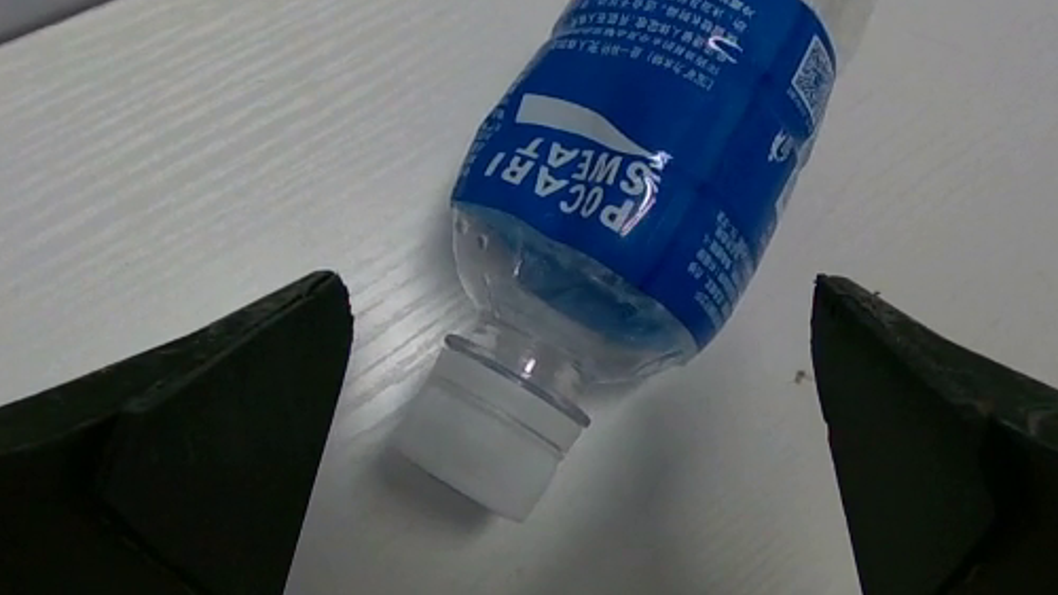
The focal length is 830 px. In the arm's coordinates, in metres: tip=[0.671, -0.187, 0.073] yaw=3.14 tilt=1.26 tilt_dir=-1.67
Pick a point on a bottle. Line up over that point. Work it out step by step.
Bottle: at (629, 176)
Going straight down, the gripper lands at: (576, 294)
Error right in the image: about 0.006 m
Error up in the image: about 0.019 m
Image right, in the arm's axes = (cos(yaw), sin(yaw)) = (cos(3.14), sin(3.14)) = (-1.000, 0.002)
Image up, in the arm's axes = (-sin(yaw), cos(yaw)) = (-0.002, -1.000)
Move = error right * image right + error up * image up = 0.006 * (-1.000, 0.002) + 0.019 * (-0.002, -1.000) = (-0.006, -0.019) m
Goal = tip + move = (0.671, -0.187) + (-0.006, -0.019) = (0.665, -0.206) m
Length of the move = sqrt((-0.006)^2 + (-0.019)^2) = 0.01992 m
Already lined up (within 0.02 m)? 0.01992 < 0.02, so yes
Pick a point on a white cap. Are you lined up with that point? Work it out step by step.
White cap: at (479, 426)
Going straight down, the gripper lands at: (576, 294)
Error right in the image: about -0.014 m
Error up in the image: about -0.021 m
Image right, in the arm's axes = (cos(yaw), sin(yaw)) = (cos(3.14), sin(3.14)) = (-1.000, 0.002)
Image up, in the arm's axes = (-sin(yaw), cos(yaw)) = (-0.002, -1.000)
Move = error right * image right + error up * image up = -0.014 * (-1.000, 0.002) + (-0.021) * (-0.002, -1.000) = (0.014, 0.021) m
Goal = tip + move = (0.671, -0.187) + (0.014, 0.021) = (0.685, -0.166) m
Length of the move = sqrt(0.014^2 + 0.021^2) = 0.025 m
Lined up (within 0.02 m)? 0.025 >= 0.02, so no
